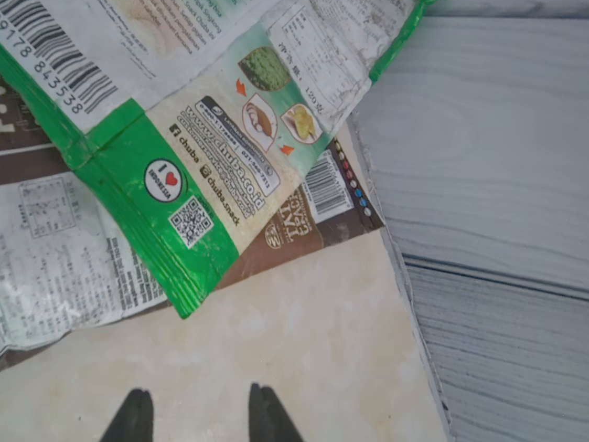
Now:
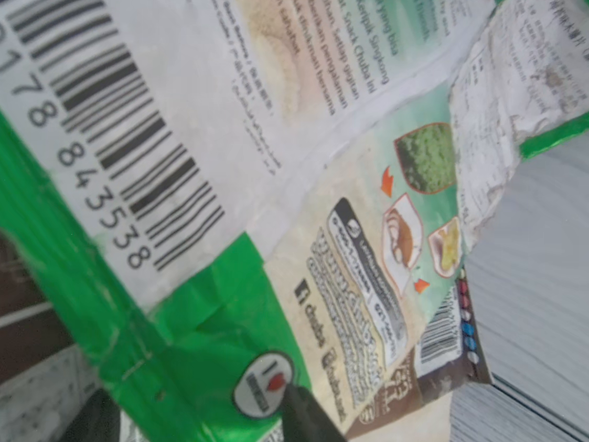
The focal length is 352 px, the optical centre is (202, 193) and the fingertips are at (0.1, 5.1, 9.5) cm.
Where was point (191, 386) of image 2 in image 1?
[117, 178]
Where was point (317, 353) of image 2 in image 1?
[195, 166]
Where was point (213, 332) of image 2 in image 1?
[121, 144]
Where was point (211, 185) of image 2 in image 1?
[108, 76]
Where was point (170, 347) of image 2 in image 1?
[99, 151]
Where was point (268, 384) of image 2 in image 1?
[165, 179]
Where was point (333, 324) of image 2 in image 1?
[203, 151]
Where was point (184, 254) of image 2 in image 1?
[98, 106]
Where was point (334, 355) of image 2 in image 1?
[209, 170]
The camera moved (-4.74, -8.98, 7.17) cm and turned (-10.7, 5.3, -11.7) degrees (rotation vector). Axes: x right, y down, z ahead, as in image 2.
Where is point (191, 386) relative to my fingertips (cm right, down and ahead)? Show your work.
In image 1: (117, 178)
Lens distortion: small
Without the rotation = (117, 178) rotated by (10.7, -5.3, 11.7) degrees = (91, 88)
Parallax in y = 88 - 386 = -298 px
Pixels from centre = 88 - 193 = -105 px
Depth = (focal length * move down - pixels from centre * move ahead) / parallax = (352 * (-8.98) - (-105) * 7.17) / (-298) = (-3160.96 - (-752.85)) / (-298) = -2408.11 / (-298) = 8.1 cm
Right of the camera ≈ -0.3 cm
Down from the camera ≈ 4.1 cm
Offset = (right, down, depth) - fingertips = (-0.3, 4.1, 8.1) - (0.1, 5.1, 9.5) = (-0.4, -1.0, -1.4) cm
Between the fingers? maybe
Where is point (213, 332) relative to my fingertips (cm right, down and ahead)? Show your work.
In image 1: (121, 144)
Lens distortion: small
Without the rotation = (121, 144) rotated by (10.7, -5.3, 11.7) degrees = (101, 52)
Parallax in y = 52 - 332 = -280 px
Pixels from centre = 52 - 193 = -141 px
Depth = (focal length * move down - pixels from centre * move ahead) / parallax = (352 * (-8.98) - (-141) * 7.17) / (-280) = (-3160.96 - (-1010.97)) / (-280) = -2149.99 / (-280) = 7.7 cm
Right of the camera ≈ 0.2 cm
Down from the camera ≈ 2.8 cm
Offset = (right, down, depth) - fingertips = (0.2, 2.8, 7.7) - (0.1, 5.1, 9.5) = (0.1, -2.3, -1.8) cm
Between the fingers? no
